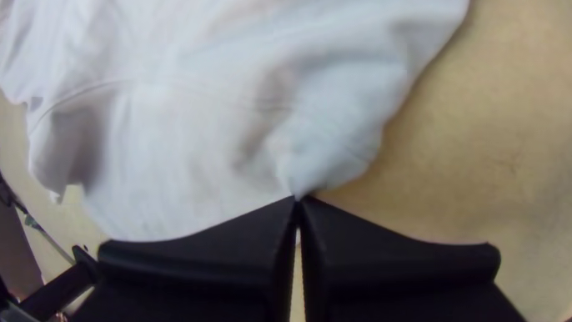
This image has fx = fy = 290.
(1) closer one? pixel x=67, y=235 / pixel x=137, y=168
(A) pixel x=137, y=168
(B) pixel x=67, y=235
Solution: A
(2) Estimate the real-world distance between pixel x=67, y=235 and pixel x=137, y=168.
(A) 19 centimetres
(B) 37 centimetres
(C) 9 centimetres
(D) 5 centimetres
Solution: A
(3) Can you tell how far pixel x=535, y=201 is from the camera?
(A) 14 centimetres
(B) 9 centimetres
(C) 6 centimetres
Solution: B
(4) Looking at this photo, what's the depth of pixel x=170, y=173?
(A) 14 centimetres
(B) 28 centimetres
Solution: A
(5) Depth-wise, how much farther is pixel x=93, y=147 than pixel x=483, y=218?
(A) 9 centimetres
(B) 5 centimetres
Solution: B
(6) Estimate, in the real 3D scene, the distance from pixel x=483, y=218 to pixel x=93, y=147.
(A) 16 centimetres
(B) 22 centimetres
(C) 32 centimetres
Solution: B
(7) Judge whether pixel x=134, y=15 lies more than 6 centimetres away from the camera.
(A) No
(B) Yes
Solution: B
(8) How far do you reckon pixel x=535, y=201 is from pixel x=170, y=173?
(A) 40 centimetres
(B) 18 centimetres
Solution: B
